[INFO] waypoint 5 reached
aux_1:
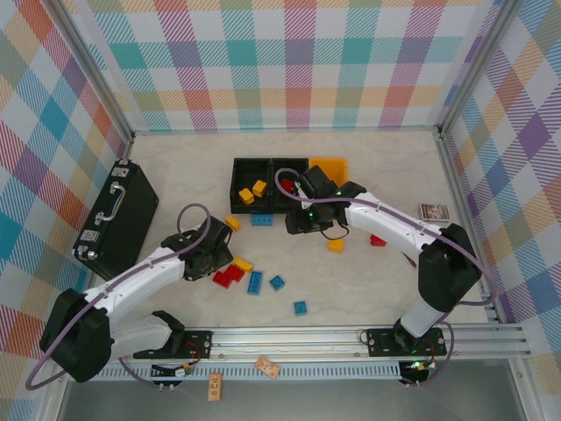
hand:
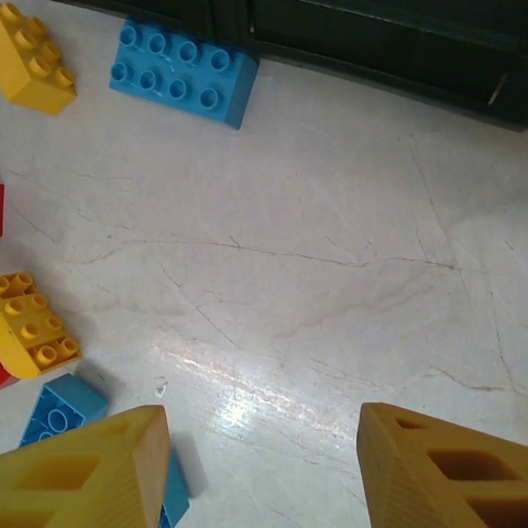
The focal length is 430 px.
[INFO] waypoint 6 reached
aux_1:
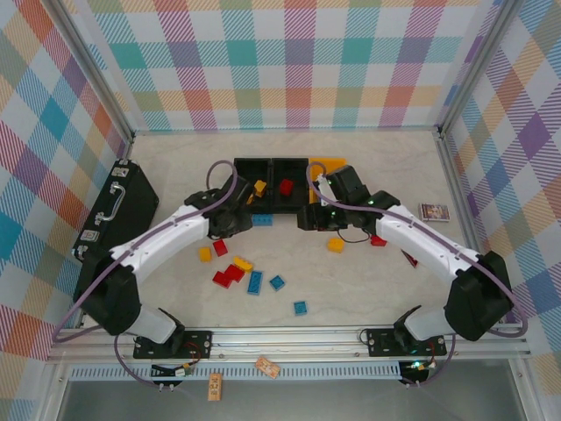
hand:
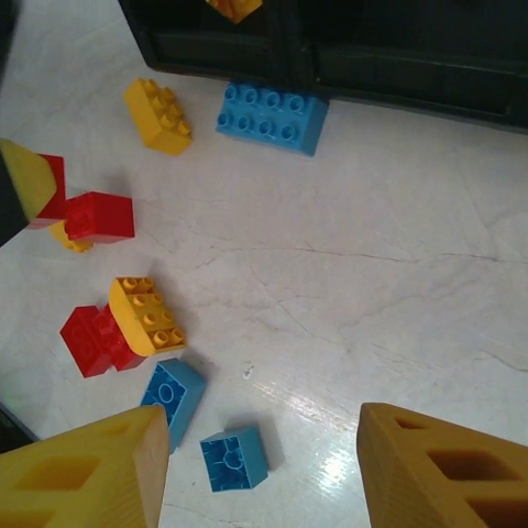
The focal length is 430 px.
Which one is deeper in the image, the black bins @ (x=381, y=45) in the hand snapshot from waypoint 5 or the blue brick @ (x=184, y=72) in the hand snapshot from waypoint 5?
Looks like the blue brick.
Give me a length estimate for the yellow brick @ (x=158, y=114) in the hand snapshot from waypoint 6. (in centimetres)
My estimate is 5.7 centimeters.
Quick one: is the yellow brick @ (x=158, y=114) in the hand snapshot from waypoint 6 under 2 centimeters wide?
no
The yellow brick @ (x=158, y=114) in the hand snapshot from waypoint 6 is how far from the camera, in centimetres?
Roughly 29.1 centimeters from the viewpoint.
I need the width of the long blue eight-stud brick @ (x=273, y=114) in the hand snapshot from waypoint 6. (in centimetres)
3.0 centimeters wide.
